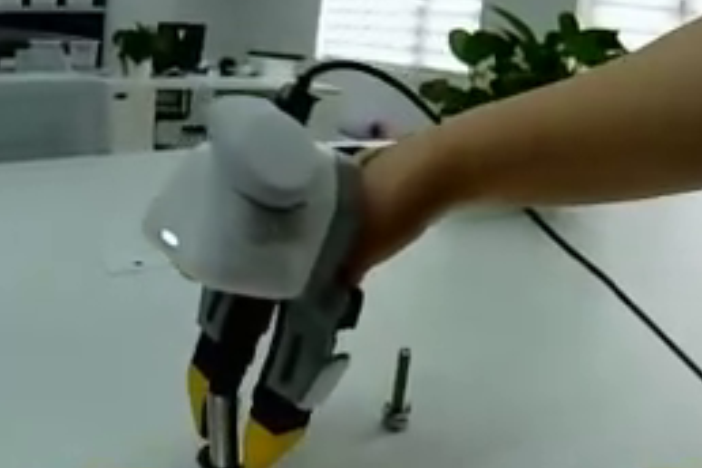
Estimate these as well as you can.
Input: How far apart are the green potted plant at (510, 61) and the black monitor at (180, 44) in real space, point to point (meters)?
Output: Straight line: 3.390 m.
